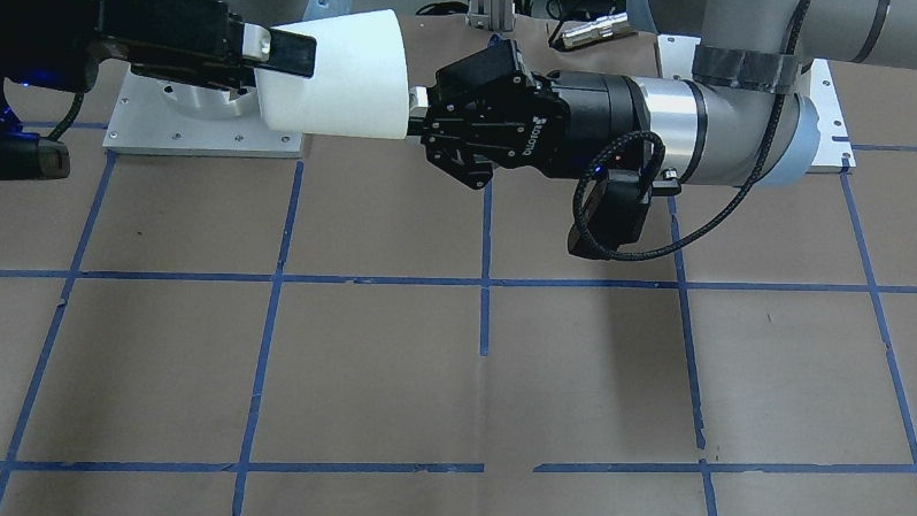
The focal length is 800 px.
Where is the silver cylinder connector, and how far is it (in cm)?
(607, 27), 118.0 cm
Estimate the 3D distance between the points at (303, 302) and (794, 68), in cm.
61.0
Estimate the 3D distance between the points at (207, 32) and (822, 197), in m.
0.848
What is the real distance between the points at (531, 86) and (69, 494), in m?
0.643
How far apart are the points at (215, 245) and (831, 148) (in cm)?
81.1
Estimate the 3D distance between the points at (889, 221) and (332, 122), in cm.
80.1
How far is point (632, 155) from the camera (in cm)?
57.3
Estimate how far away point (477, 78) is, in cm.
50.9
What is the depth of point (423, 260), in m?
0.982
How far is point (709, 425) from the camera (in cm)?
89.0
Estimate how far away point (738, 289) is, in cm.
98.6
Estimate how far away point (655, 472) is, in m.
0.859
